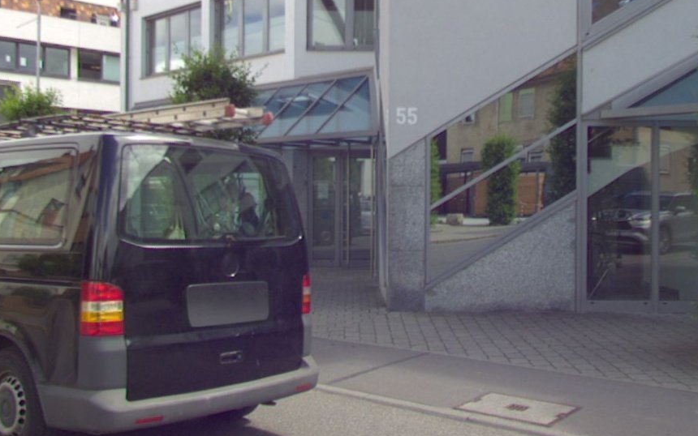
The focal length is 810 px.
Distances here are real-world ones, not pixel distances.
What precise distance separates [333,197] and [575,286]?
6099 mm

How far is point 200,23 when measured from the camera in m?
18.9

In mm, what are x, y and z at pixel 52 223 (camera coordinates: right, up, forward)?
(-1797, -28, 4880)

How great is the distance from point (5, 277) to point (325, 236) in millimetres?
1840

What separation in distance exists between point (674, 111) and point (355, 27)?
869 cm

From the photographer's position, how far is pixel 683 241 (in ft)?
39.7

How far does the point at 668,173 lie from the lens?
12.6 meters

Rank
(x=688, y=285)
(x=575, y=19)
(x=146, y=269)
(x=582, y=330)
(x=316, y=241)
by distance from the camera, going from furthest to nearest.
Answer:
(x=688, y=285) > (x=575, y=19) > (x=582, y=330) > (x=316, y=241) > (x=146, y=269)

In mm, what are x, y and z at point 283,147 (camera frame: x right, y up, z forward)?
(-386, 407, 4758)

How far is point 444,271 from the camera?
10.2 meters

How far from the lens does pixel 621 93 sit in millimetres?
10203

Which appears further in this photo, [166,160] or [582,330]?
[582,330]

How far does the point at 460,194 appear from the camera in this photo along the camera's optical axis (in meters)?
10.3

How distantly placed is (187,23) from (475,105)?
11.6 m

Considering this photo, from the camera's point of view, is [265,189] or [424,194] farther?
[424,194]

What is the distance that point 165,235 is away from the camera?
12.8ft

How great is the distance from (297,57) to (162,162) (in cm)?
1299

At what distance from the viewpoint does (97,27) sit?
48.5 meters

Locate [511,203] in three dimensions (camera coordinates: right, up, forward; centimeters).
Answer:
(656, 58, 3286)

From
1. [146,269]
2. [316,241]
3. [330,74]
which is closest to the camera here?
[146,269]

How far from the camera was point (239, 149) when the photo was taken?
4.75m

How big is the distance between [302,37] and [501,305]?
8442 mm

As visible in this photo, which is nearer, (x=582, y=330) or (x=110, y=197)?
(x=110, y=197)
